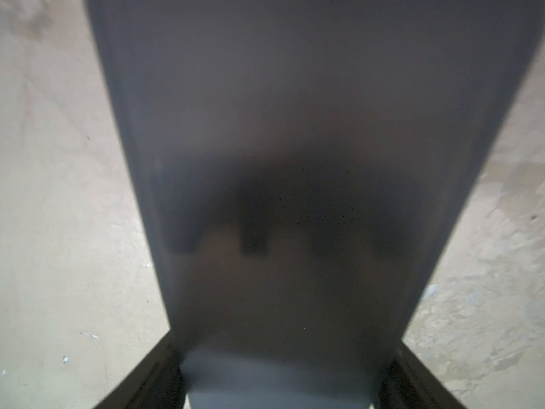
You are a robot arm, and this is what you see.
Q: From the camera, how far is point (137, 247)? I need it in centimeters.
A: 16.4 centimeters.
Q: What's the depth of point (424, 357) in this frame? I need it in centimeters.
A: 18.1 centimeters.
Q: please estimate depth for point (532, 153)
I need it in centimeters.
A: 11.6 centimeters.
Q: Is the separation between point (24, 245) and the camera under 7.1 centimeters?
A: Nope.
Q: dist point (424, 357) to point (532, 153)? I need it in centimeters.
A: 15.4 centimeters.
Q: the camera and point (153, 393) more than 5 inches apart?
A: Nope.
